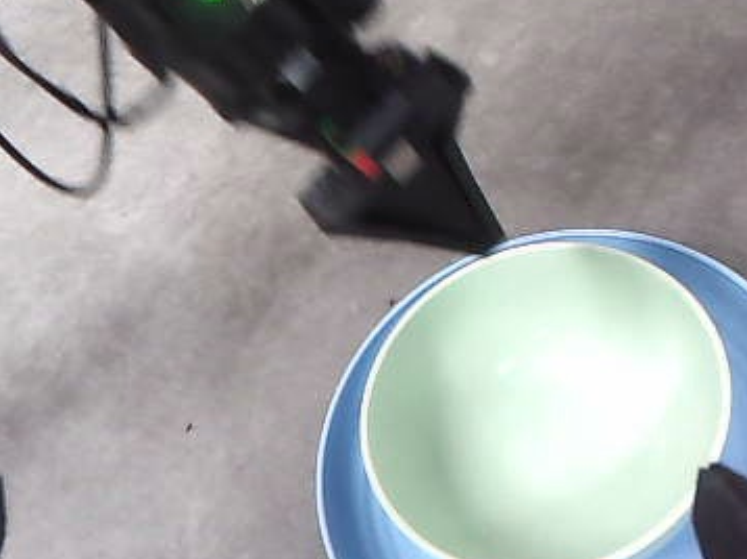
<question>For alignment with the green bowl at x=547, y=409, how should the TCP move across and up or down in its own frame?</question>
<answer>8.5 cm to the right / 12.9 cm down</answer>
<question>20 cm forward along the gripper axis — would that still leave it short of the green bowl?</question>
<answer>Yes</answer>
